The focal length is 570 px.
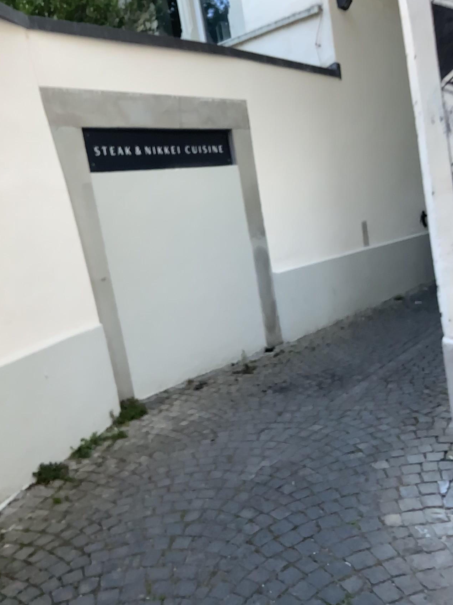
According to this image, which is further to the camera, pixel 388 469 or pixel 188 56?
pixel 188 56

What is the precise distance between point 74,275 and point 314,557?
2.21 meters

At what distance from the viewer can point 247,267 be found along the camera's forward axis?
491cm

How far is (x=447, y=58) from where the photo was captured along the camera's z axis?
1.82 metres

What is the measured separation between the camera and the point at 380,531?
210cm

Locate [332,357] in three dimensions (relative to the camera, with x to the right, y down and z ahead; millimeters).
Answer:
(836, 435, 4515)

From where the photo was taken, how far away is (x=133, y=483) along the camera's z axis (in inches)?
109

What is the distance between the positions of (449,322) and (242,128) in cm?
333

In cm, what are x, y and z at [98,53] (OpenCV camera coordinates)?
(-86, -166, 384)

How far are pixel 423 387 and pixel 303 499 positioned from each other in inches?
57.7

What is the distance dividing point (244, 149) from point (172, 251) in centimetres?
122

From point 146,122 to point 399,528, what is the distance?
125 inches

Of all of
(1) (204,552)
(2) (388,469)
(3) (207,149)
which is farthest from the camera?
(3) (207,149)

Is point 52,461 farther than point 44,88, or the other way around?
point 44,88

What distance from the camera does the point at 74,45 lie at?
368 centimetres

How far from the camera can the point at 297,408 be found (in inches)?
137

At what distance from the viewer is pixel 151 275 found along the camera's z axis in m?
4.15

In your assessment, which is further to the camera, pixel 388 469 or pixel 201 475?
pixel 201 475

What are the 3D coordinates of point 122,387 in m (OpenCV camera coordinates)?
(-0.71, 0.57, 3.90)

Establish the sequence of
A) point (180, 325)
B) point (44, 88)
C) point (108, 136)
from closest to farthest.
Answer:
point (44, 88) → point (108, 136) → point (180, 325)

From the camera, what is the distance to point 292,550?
2.06 meters

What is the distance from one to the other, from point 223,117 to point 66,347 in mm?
2437

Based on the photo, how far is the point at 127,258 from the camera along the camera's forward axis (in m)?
3.99
